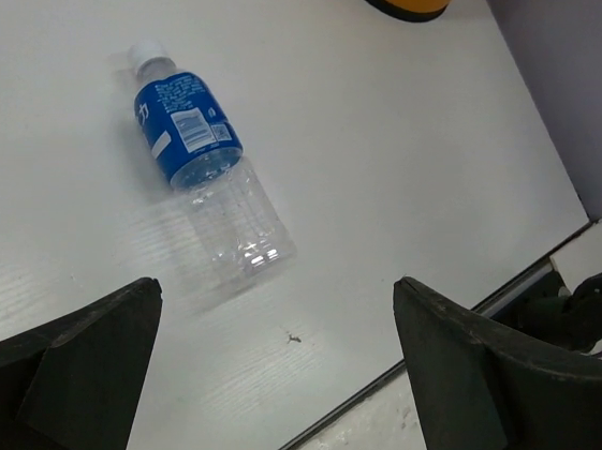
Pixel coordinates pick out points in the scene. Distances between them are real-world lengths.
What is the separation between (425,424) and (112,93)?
0.331m

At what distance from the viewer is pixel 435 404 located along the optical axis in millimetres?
109

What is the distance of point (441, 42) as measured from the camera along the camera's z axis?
0.564 m

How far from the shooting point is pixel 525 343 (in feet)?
0.283

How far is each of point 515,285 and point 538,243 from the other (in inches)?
3.26

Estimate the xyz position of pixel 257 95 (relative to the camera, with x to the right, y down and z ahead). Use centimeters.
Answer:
(-4.2, -12.3, 40.2)

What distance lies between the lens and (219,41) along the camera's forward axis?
0.398 meters

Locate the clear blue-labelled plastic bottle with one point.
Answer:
(205, 176)

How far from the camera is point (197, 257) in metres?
0.336

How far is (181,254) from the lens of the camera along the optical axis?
1.086 ft

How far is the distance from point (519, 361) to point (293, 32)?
1.433 ft

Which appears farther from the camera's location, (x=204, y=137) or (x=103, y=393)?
(x=204, y=137)

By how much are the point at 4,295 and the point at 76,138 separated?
12.3 cm

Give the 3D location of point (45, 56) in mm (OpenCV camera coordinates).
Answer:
(-196, -129, 319)

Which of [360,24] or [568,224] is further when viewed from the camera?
[568,224]

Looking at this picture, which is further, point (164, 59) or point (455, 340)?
point (164, 59)

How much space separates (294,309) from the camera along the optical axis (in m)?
0.366

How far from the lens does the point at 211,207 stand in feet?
1.157
